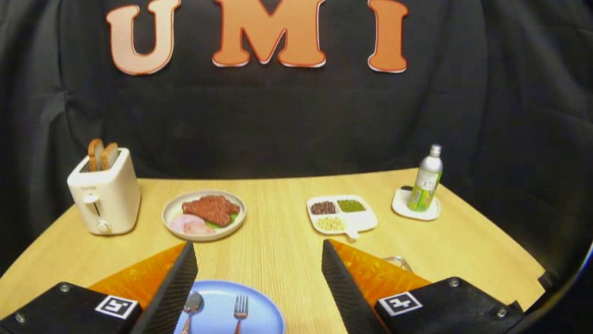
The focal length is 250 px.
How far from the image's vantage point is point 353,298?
9.2cm

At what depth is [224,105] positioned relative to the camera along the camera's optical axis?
757 millimetres

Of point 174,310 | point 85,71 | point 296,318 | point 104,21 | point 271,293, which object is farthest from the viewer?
point 85,71

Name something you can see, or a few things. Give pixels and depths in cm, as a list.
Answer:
- white toaster (104, 194): 39.5 cm
- spoon (188, 321): 27.7 cm
- blue plate (261, 321): 29.9 cm
- coaster (430, 215): 55.8 cm
- white divided dish (341, 214): 56.6 cm

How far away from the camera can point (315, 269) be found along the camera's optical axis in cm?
42.3

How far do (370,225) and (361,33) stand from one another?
0.661m

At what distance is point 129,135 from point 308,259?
78.2 cm

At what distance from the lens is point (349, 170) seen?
898mm

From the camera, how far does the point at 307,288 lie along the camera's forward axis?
379 millimetres

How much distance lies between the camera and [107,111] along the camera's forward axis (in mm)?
722

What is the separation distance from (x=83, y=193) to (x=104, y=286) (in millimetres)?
450

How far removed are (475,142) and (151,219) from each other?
4.132 feet

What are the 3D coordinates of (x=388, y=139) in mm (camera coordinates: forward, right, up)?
(868, 334, 105)

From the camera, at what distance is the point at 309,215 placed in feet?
1.940

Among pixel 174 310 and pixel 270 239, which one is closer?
pixel 174 310

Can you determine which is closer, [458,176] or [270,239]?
[270,239]

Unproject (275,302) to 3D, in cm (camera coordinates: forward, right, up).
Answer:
(34.4, -2.3, -24.8)

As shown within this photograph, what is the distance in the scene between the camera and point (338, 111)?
804mm
